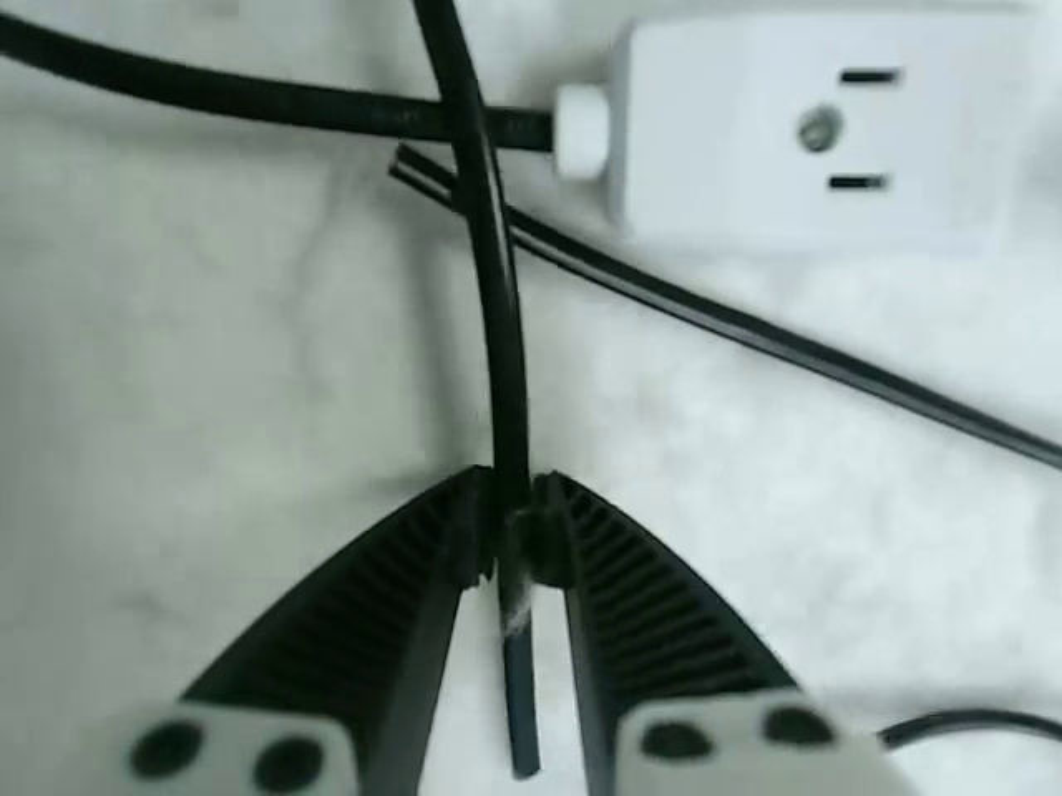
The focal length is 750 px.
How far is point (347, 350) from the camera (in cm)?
11.7
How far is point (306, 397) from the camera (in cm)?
11.9
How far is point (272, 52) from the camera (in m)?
0.106
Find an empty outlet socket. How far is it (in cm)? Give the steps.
Location: (813, 131)
Opposite edges: (571, 130), (1027, 125)
Apparent span = sqrt((1027 - 571)**2 + (130 - 125)**2) = 456 px
Actual span ~ 5.3 cm
Distance from the camera = focal length * actual span / apparent span = 750 * 5.3 / 456 = 8.7 cm
